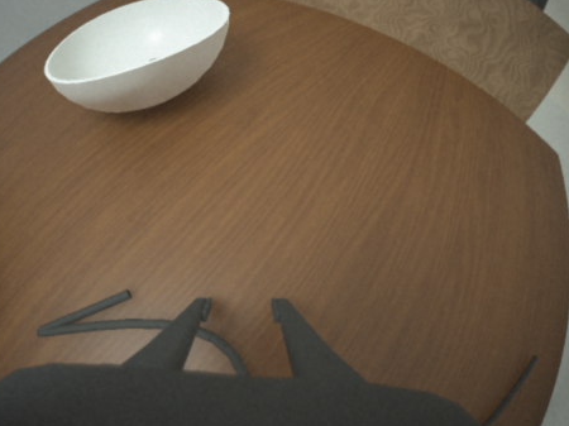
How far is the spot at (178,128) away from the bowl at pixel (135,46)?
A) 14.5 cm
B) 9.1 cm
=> A) 14.5 cm
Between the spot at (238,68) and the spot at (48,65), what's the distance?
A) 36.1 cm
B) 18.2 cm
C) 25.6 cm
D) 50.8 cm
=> B) 18.2 cm
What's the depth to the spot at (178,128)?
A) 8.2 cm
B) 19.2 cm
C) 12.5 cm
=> B) 19.2 cm
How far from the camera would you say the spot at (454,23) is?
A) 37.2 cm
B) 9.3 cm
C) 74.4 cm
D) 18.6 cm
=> A) 37.2 cm
